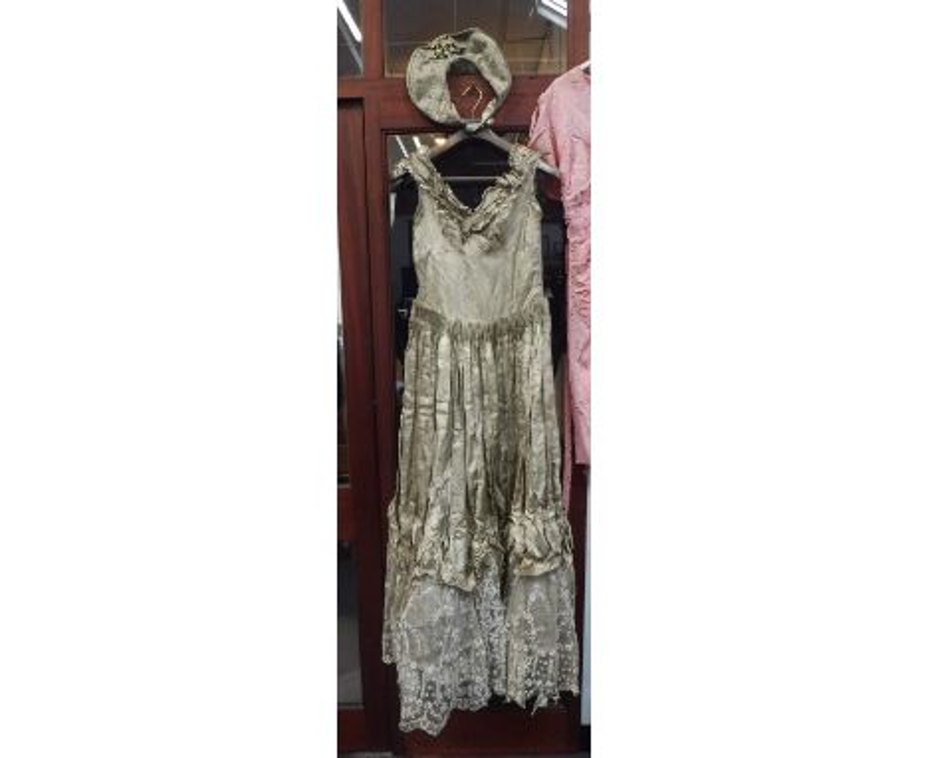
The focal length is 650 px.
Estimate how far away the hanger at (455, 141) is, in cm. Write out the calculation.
Endpoints: (389, 178), (560, 172)
Physical size ≈ 30.6 cm
Apparent size = √((560 - 389)² + (178 - 172)²) = 171 px
Depth = focal length · physical size / apparent size = 650 · 30.6 / 171 = 116.3 cm
